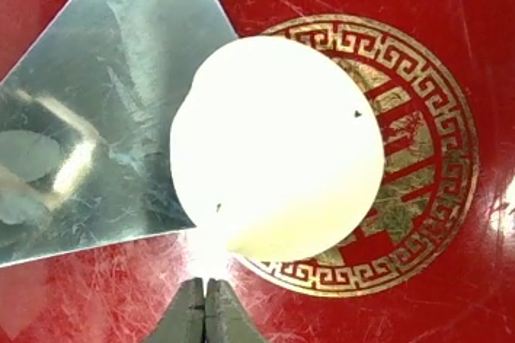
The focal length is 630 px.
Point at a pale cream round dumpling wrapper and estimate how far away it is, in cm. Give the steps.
Position in the image: (277, 138)
Edge pixels: (230, 251), (324, 56)
Size in the image = sqrt((324 - 230)**2 + (251 - 56)**2) = 216 px
Real size ~ 5.1 cm
Distance = focal length * real size / size in the image = 630 * 5.1 / 216 = 14.9 cm
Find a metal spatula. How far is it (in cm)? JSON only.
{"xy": [45, 185], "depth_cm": 17.1}
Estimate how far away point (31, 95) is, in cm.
16.7
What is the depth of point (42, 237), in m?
0.175
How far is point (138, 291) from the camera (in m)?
0.185
